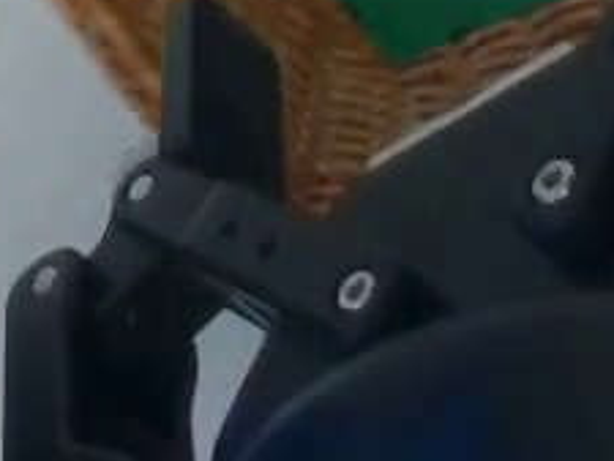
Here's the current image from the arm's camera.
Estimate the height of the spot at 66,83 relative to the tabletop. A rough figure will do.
0 in
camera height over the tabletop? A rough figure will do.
15 in
